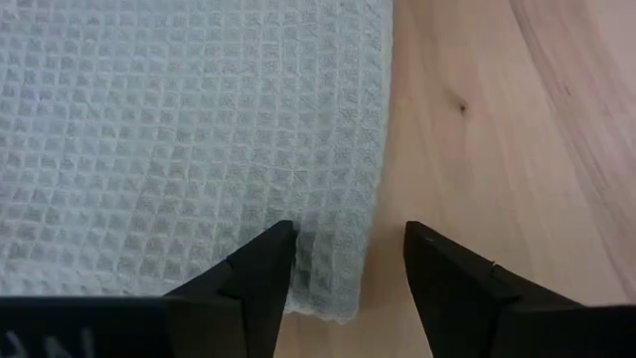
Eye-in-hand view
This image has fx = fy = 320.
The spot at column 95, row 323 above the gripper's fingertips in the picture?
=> no
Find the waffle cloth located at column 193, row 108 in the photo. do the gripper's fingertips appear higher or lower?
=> lower
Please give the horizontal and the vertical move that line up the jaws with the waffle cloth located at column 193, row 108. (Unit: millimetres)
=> 59 left, 40 up
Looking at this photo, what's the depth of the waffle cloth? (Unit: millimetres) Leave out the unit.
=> 123
